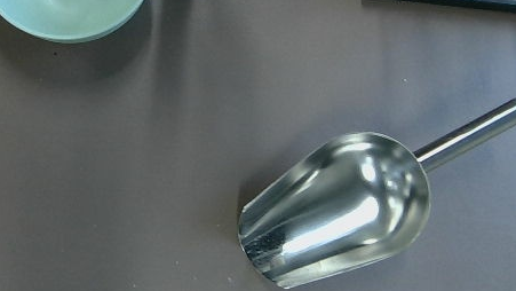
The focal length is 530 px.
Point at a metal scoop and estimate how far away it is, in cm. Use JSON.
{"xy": [336, 213], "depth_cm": 41.4}
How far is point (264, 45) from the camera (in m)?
0.461
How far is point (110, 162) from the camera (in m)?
0.435
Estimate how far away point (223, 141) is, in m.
0.443
